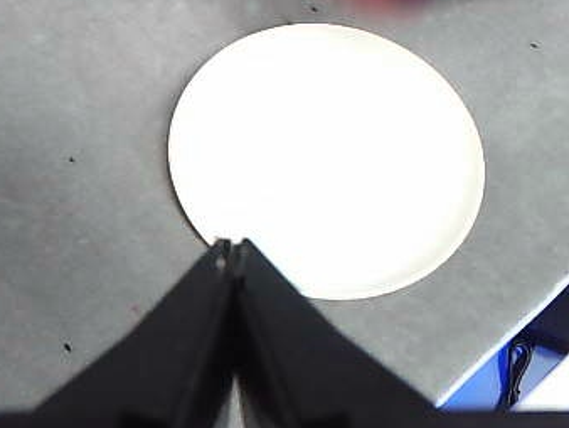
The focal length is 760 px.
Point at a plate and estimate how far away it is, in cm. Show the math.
Location: (329, 159)
Edges: (188, 83), (469, 233)
Size in the image = sqrt((469 - 188)^2 + (233 - 83)^2) = 319 px
Actual size: about 20.7 cm
Depth = focal length * actual size / size in the image = 760 * 20.7 / 319 = 49.3 cm
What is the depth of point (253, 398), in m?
0.102
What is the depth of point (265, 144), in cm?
50.6
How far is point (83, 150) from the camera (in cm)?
50.8
